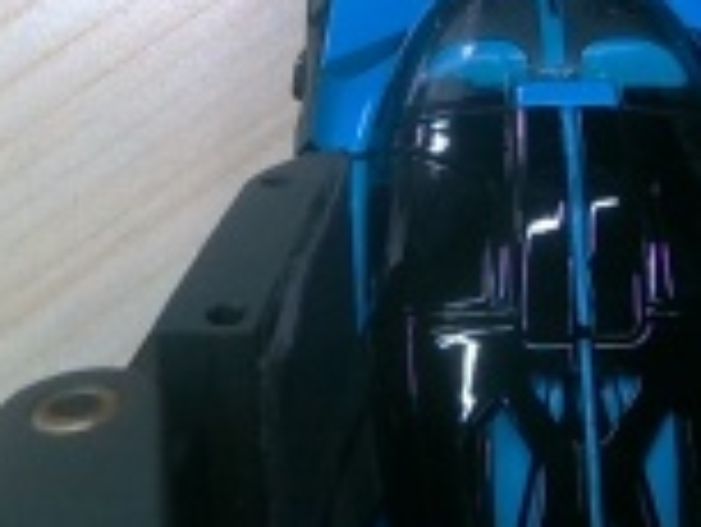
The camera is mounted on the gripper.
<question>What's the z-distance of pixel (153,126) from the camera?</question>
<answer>Approx. 15.6 cm.</answer>
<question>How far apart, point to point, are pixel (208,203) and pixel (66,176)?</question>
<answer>Approx. 2.2 cm.</answer>
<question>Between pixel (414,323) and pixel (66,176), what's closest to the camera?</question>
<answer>Pixel (414,323).</answer>
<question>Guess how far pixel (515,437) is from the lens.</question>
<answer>Approx. 8.2 cm.</answer>
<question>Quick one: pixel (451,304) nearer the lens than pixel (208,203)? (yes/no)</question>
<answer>Yes.</answer>
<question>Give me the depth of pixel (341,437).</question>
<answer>Approx. 8.7 cm.</answer>
